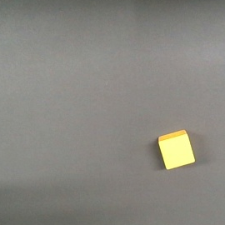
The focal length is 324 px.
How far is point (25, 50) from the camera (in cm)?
57.4
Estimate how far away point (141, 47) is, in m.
0.569
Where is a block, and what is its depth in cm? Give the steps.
Pixel: (175, 151)
Edges: (161, 154), (191, 145)
Size in the image = √((191 - 161)² + (154 - 145)²) = 31 px
Actual size ≈ 5.3 cm
Distance from the camera = focal length · actual size / size in the image = 324 · 5.3 / 31 = 55.4 cm
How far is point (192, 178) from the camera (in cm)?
59.8
